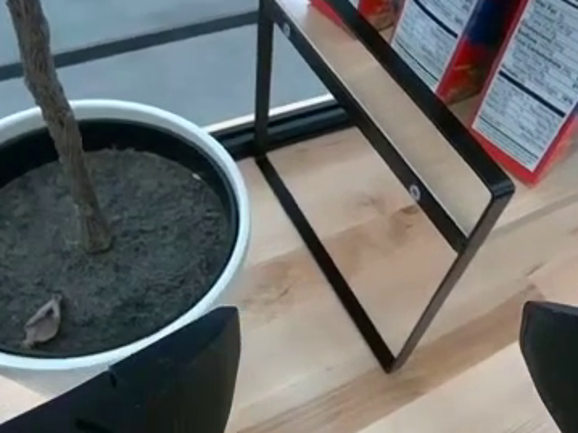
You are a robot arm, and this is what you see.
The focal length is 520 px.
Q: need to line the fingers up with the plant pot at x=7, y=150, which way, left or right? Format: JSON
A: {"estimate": "left"}
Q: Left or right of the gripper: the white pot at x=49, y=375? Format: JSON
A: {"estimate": "left"}
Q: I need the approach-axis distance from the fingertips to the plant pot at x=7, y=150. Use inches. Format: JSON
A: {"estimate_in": 5.3}
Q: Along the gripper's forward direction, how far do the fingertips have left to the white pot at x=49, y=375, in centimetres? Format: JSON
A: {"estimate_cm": 5.1}
